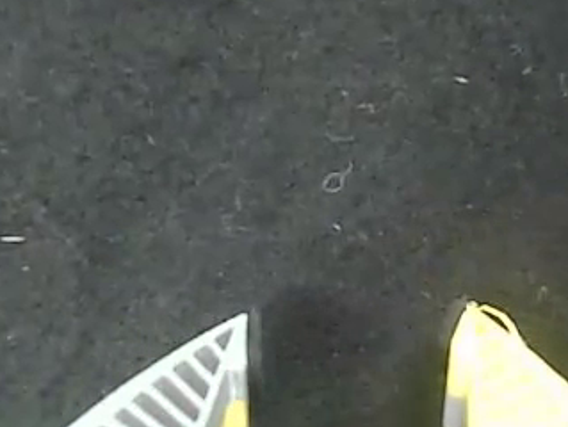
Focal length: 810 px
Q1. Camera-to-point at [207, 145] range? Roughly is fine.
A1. 5 inches or so.

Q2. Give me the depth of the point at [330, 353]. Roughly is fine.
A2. Roughly 5 inches from the viewpoint.

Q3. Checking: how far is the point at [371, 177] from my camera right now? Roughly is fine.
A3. 5 inches.

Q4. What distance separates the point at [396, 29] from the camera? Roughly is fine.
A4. The camera is 5 inches from the point at [396, 29].

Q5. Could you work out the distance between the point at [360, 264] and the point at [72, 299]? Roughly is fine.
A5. Around 2 inches.

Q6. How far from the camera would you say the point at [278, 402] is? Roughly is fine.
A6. It's roughly 5 inches from the lens.

